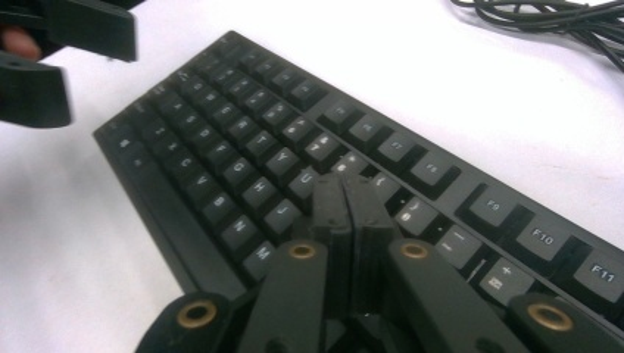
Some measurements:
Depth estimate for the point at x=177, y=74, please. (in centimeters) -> approximately 23cm
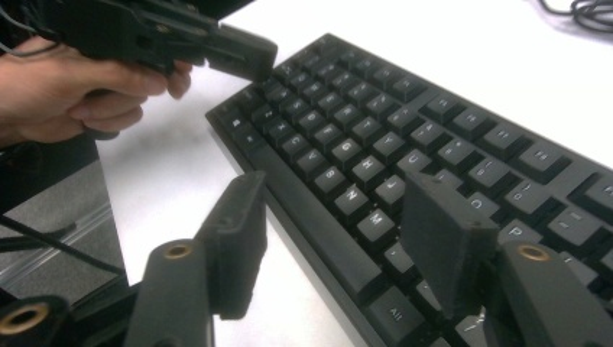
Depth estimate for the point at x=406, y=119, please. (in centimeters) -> approximately 18cm
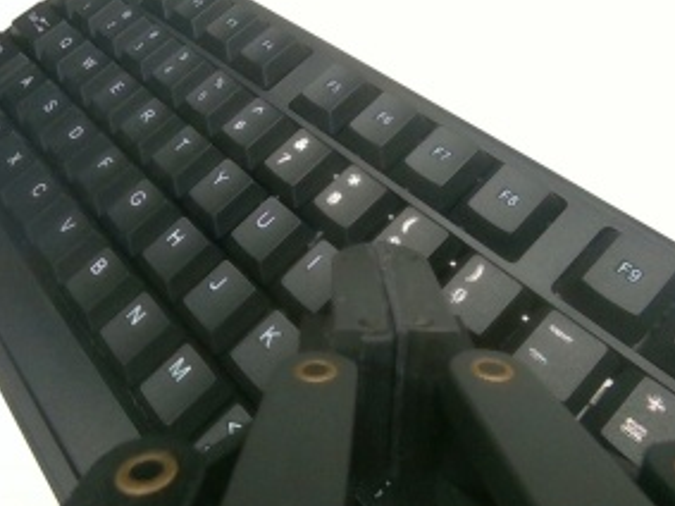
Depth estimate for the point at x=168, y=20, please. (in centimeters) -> approximately 18cm
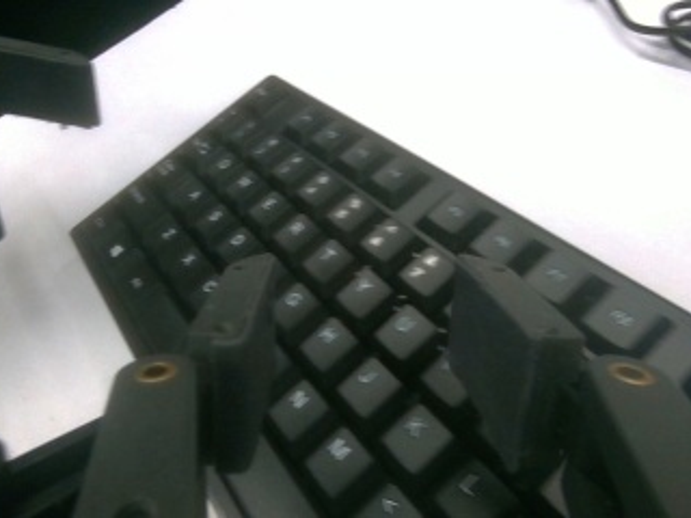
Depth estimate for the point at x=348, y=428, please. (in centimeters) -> approximately 13cm
